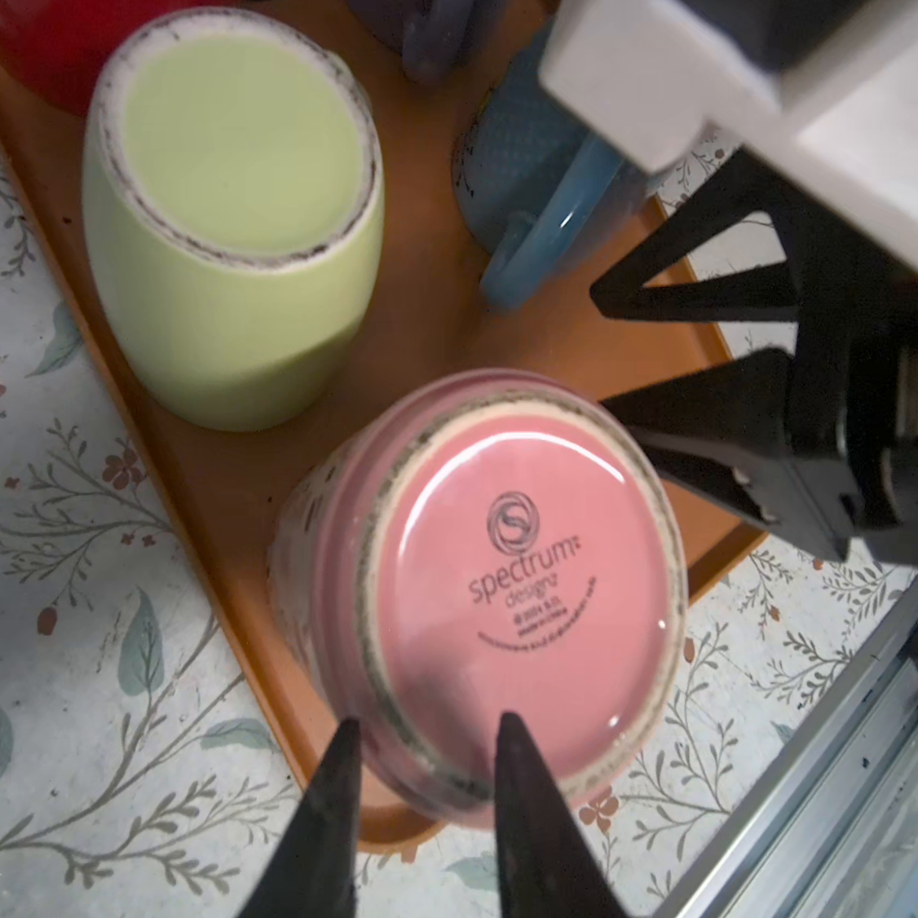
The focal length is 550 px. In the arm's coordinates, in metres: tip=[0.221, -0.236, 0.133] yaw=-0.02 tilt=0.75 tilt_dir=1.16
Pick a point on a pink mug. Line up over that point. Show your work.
Pink mug: at (492, 589)
Spot straight below the gripper: (418, 745)
Gap right in the picture ≈ 0.014 m
Gap up in the picture ≈ 0.025 m
Picture right, in the arm's axes = (cos(yaw), sin(yaw)) = (cos(-0.02), sin(-0.02)) = (1.000, -0.020)
Picture up, in the arm's axes = (-sin(yaw), cos(yaw)) = (0.020, 1.000)
Move = gap right × picture right + gap up × picture up = 0.014 × (1.000, -0.020) + 0.025 × (0.020, 1.000) = (0.015, 0.025) m
New position = tip + move = (0.221, -0.236) + (0.015, 0.025) = (0.236, -0.211) m
Distance to move = √(0.015² + 0.025²) = 0.029 m
Already lined up (within 0.02 m)? 0.029 ≥ 0.02, so no
